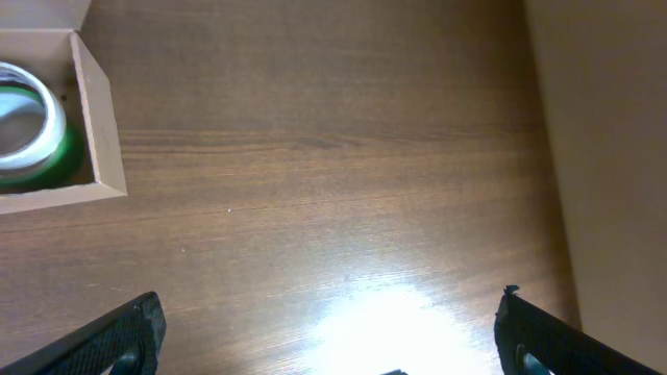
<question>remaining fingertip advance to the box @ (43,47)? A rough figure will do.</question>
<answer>0.26m</answer>
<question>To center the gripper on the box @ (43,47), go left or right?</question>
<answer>Left</answer>
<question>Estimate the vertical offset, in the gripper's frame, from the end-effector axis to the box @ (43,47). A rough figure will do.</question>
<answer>Up 0.06m</answer>
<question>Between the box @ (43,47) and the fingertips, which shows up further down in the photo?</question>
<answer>The fingertips</answer>
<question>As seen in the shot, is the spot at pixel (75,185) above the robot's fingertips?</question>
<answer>Yes</answer>
